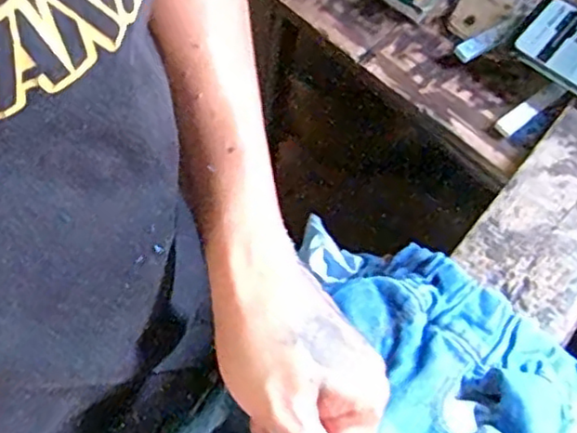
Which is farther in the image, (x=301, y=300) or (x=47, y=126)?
(x=301, y=300)

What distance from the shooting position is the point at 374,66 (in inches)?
22.21

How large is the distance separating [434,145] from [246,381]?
12.31 inches

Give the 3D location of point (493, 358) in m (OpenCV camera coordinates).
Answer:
(0.128, 0.087, 0.420)

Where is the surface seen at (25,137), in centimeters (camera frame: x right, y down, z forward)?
(-8.6, -2.6, 21.4)

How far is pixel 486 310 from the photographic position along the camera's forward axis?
1.433 ft

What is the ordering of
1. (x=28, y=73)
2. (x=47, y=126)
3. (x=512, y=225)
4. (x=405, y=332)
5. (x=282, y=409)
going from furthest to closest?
(x=512, y=225) → (x=405, y=332) → (x=282, y=409) → (x=47, y=126) → (x=28, y=73)

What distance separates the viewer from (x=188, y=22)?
0.330 metres

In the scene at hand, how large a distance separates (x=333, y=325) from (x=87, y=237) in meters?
0.128

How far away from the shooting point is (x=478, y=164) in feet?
1.775

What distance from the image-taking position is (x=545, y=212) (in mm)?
488

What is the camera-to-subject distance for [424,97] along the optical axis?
0.552 metres

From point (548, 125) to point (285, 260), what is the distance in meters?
0.303

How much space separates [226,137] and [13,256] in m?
0.126

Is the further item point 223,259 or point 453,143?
point 453,143

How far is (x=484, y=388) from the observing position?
41.1cm

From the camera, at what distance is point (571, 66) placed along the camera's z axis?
535 mm

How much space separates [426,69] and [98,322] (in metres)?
0.381

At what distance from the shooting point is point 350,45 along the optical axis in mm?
569

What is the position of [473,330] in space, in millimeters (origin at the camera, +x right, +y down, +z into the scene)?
(117, 72, 427)

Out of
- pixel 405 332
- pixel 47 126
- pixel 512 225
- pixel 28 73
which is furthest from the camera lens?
pixel 512 225

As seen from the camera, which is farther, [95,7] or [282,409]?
[282,409]

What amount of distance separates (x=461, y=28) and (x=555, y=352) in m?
0.288
